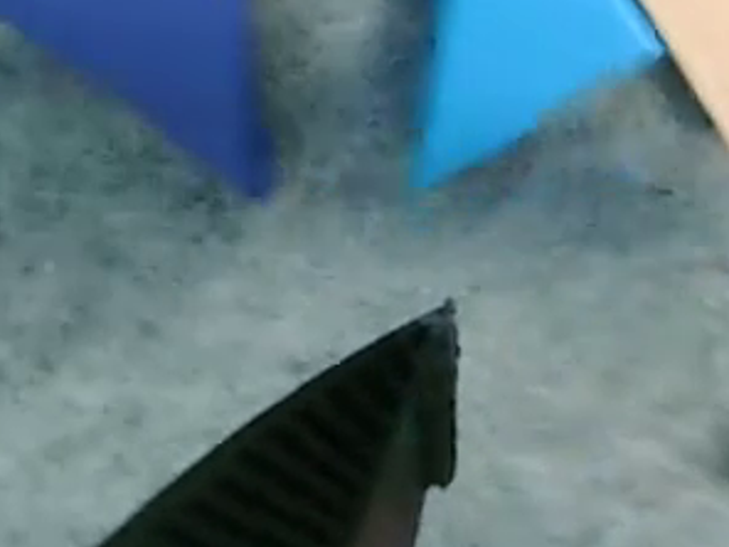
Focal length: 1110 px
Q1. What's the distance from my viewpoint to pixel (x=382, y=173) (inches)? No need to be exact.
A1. 6 in

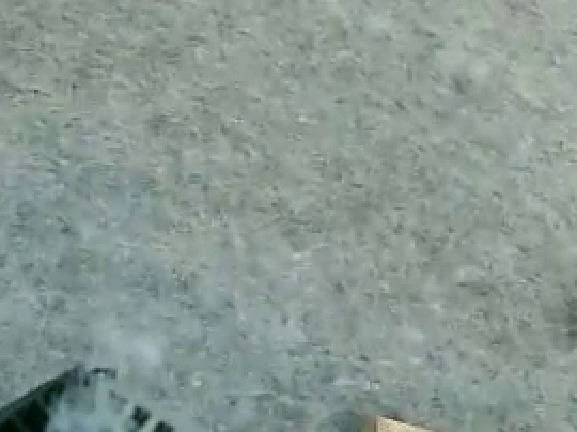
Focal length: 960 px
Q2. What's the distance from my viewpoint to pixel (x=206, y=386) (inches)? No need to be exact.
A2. 9 in

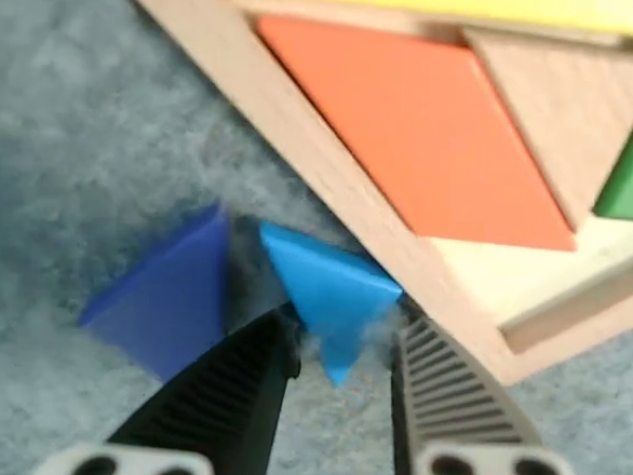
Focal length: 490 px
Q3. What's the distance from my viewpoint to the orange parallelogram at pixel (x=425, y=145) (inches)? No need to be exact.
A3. 4 in

